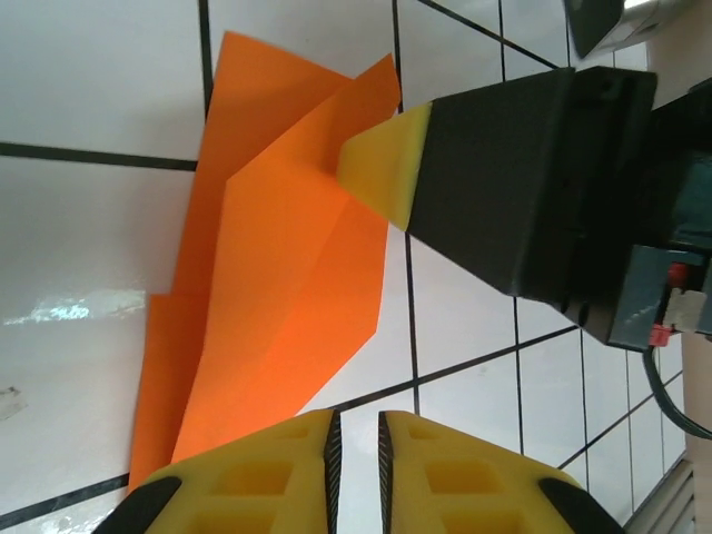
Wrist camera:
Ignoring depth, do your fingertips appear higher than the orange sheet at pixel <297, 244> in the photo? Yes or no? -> no
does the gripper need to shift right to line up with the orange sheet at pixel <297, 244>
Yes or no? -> no
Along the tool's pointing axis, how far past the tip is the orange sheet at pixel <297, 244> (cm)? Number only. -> 9.1
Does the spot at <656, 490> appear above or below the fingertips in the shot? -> below
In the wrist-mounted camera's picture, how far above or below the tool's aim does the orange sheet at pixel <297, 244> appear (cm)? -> 0.4 up
